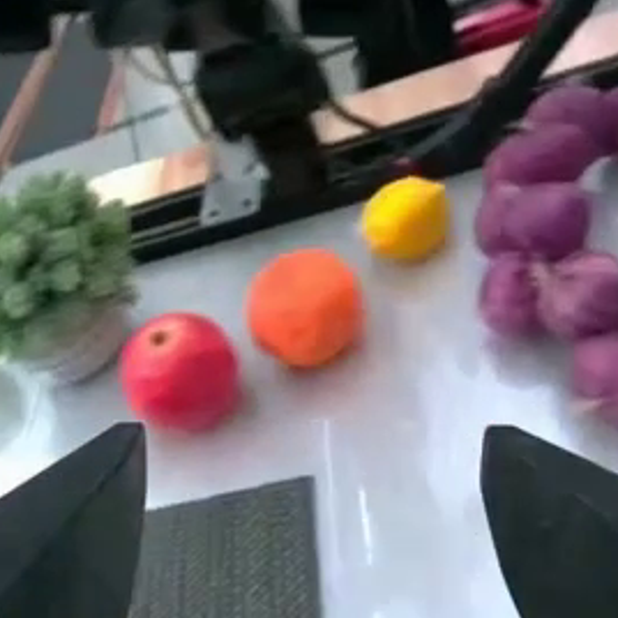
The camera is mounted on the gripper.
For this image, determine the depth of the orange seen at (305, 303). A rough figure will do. 0.46 metres
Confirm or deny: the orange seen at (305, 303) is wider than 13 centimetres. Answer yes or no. no
